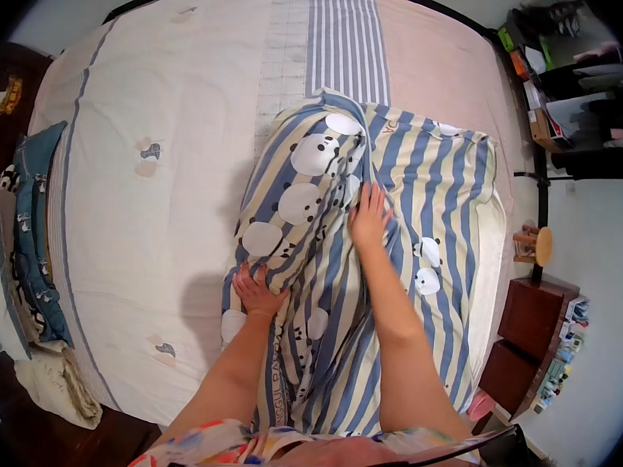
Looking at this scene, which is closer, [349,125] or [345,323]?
[349,125]

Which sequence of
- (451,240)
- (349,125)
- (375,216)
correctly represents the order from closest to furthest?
(349,125) → (375,216) → (451,240)

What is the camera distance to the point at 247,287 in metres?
0.551

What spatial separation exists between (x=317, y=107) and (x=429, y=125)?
37.4 cm

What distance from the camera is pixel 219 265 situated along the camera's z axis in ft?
1.942

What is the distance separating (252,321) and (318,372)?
24.9cm

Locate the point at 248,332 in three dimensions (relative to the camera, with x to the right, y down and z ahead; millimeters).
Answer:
(-141, 222, 491)

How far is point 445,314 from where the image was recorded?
2.040 feet

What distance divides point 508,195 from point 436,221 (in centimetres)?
41.4

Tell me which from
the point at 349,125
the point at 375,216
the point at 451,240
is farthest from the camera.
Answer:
the point at 451,240

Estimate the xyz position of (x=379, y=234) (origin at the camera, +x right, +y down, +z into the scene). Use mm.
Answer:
(153, 2, 529)

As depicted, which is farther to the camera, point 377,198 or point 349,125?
point 377,198

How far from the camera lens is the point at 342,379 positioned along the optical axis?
0.608 m

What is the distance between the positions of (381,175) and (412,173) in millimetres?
101

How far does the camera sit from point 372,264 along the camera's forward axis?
1.591 feet

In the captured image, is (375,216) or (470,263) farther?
(470,263)

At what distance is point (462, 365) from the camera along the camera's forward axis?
0.648 meters

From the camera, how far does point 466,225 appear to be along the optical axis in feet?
2.049

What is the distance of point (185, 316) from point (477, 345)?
40.35 inches

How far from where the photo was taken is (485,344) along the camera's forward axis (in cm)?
66.8

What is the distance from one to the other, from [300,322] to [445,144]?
2.066 feet

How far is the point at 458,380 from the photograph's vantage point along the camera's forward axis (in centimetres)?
65.6

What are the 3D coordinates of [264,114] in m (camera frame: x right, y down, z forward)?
(-0.122, -0.312, 0.561)
